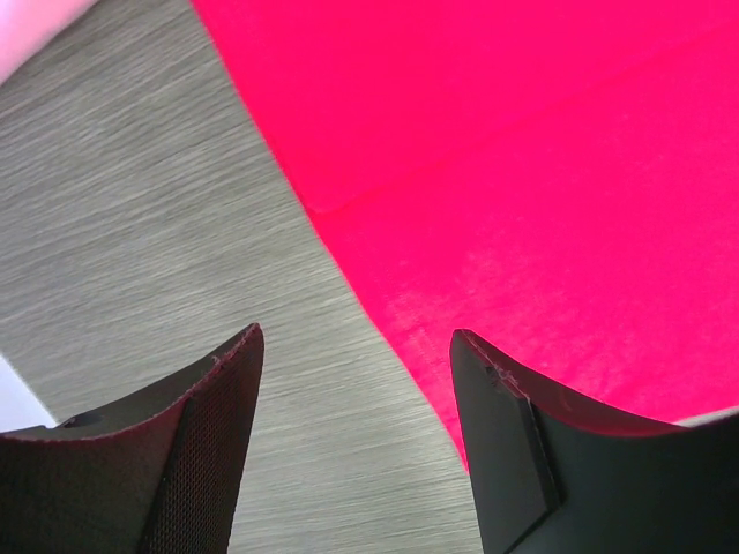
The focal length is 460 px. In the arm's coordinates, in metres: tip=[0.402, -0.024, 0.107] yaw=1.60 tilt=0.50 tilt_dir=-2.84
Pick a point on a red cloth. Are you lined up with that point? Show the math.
Red cloth: pixel (512, 172)
Going straight down, the gripper lands at: (388, 247)
Offset right in the picture ≈ 0.057 m
Offset up in the picture ≈ 0.039 m
Picture right, in the arm's axes = (cos(yaw), sin(yaw)) = (cos(1.60), sin(1.60)) = (-0.029, 1.000)
Picture up, in the arm's axes = (-sin(yaw), cos(yaw)) = (-1.000, -0.029)
Move = offset right × picture right + offset up × picture up = 0.057 × (-0.029, 1.000) + 0.039 × (-1.000, -0.029) = (-0.041, 0.056) m
New position = tip + move = (0.402, -0.024) + (-0.041, 0.056) = (0.361, 0.032) m
Distance to move = √((-0.041)² + 0.056²) = 0.069 m
Lined up (within 0.02 m)? 0.069 ≥ 0.02, so no
